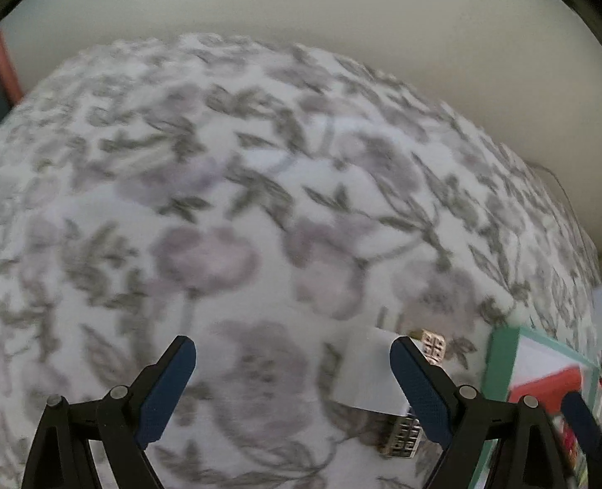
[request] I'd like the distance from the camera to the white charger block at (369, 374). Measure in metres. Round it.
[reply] 0.11
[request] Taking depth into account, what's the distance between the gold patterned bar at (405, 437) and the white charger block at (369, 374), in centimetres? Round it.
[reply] 5
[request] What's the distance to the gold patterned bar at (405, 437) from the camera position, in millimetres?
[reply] 107
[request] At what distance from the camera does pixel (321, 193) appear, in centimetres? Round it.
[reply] 17
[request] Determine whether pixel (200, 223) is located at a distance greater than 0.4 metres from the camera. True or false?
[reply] false
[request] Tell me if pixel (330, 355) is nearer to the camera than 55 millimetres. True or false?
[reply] false
